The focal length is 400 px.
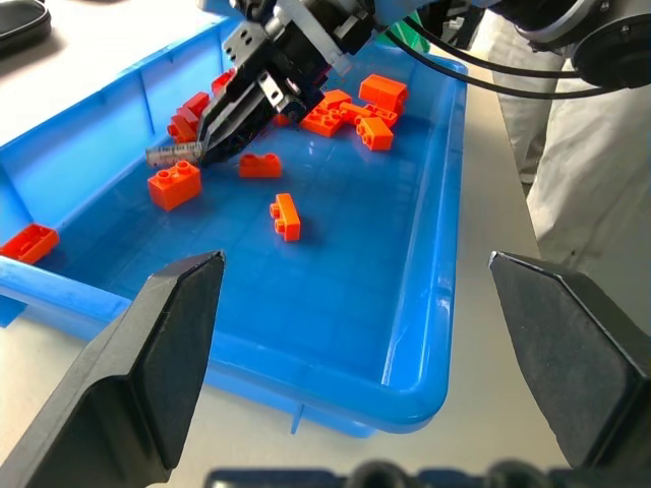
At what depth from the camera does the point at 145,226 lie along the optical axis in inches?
9.82

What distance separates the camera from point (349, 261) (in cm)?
25.1

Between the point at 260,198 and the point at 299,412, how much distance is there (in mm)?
158

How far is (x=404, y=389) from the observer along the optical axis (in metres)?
0.137

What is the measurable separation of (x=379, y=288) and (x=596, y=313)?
170mm

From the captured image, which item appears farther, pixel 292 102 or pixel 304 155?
pixel 304 155

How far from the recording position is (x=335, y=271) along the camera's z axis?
0.798 feet

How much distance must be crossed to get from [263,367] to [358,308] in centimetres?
10.0

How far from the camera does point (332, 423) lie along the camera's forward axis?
0.177 metres

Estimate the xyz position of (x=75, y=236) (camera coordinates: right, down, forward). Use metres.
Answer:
(-0.148, -0.005, 0.236)

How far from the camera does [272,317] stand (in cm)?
21.5

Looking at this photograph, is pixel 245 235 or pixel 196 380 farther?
pixel 245 235

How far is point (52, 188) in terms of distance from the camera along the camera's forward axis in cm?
23.0

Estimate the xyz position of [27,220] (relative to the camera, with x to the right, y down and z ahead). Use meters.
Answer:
(-0.165, -0.014, 0.220)

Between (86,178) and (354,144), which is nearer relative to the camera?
(86,178)

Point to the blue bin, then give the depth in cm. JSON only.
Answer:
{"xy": [428, 304], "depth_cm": 16.6}

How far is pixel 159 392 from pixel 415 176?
11.35 inches

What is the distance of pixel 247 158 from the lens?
29.3 centimetres
